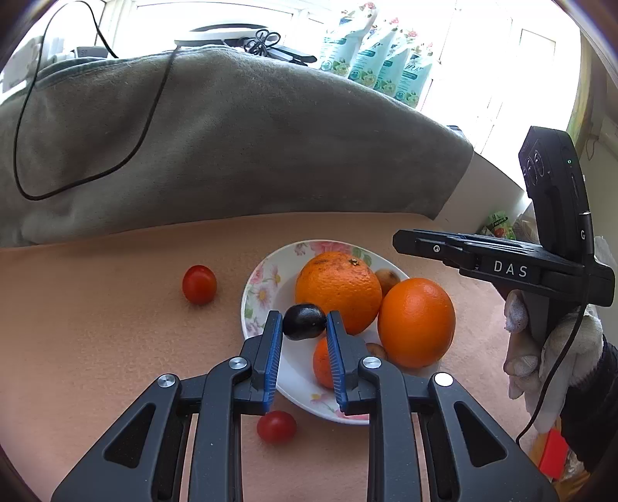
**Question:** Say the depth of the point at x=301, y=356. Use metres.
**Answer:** 0.170 metres

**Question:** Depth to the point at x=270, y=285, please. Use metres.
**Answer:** 0.194 metres

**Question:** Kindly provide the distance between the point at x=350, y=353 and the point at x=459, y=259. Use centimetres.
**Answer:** 8.6 centimetres

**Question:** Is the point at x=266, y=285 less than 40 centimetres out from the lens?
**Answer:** Yes

